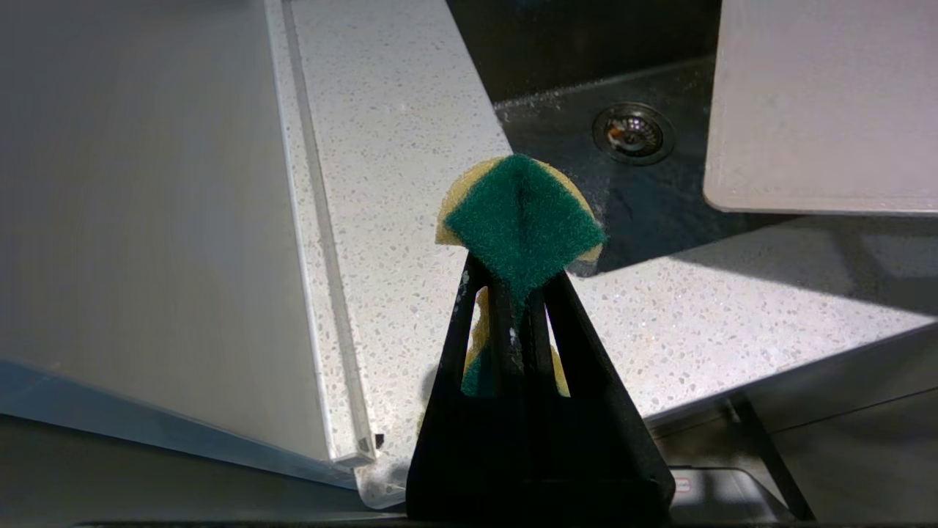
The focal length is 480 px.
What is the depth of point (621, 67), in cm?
72.6
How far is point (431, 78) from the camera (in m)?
0.439
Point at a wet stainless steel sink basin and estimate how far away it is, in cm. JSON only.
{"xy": [594, 67], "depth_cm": 70.9}
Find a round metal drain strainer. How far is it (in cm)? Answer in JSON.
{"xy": [633, 133], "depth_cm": 69.8}
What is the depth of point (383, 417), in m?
0.291
